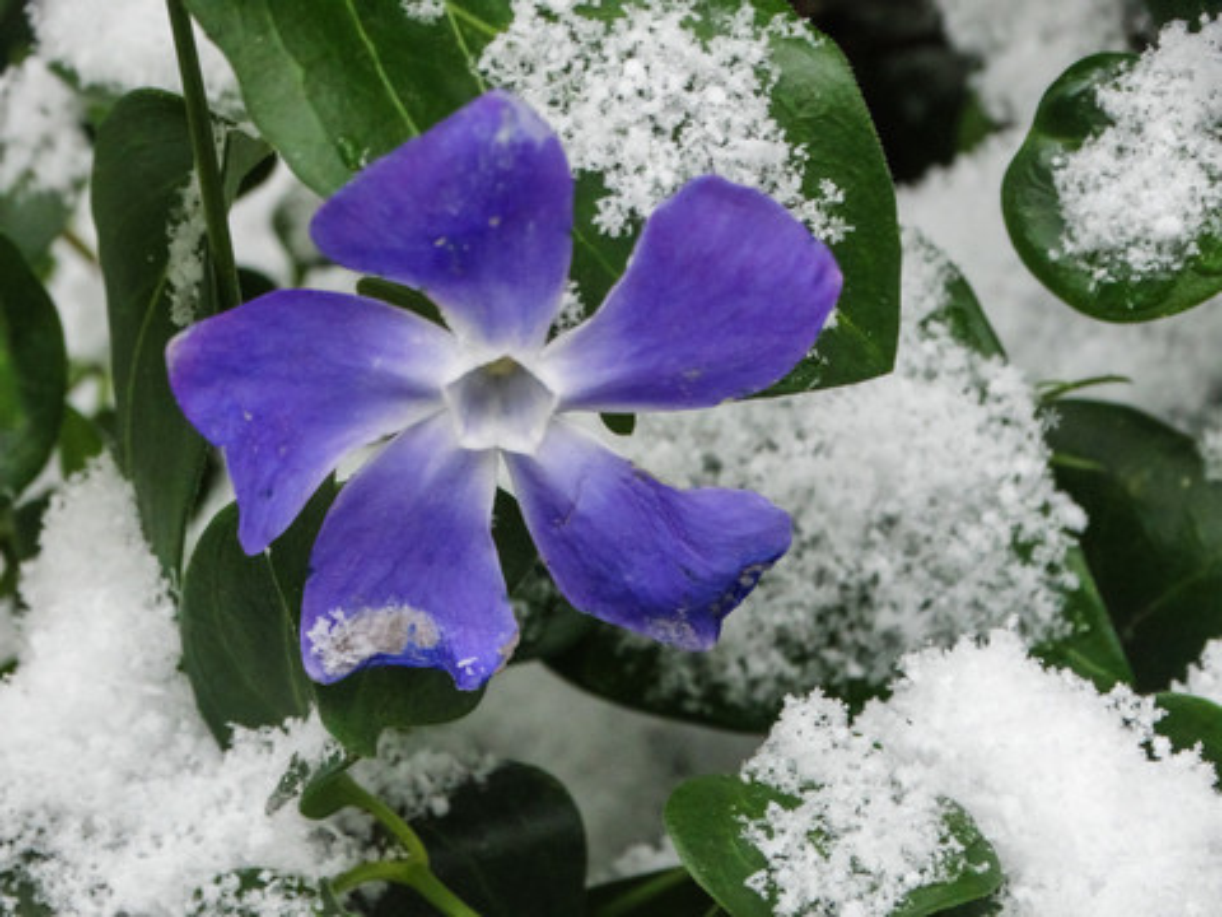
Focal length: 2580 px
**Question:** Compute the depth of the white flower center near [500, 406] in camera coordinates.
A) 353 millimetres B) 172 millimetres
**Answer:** B)

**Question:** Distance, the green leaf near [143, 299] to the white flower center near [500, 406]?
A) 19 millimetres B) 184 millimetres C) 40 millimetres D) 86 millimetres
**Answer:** C)

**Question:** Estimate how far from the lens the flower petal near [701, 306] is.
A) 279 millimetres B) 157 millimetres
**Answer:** B)

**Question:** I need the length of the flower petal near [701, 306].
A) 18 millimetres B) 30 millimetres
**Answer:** A)

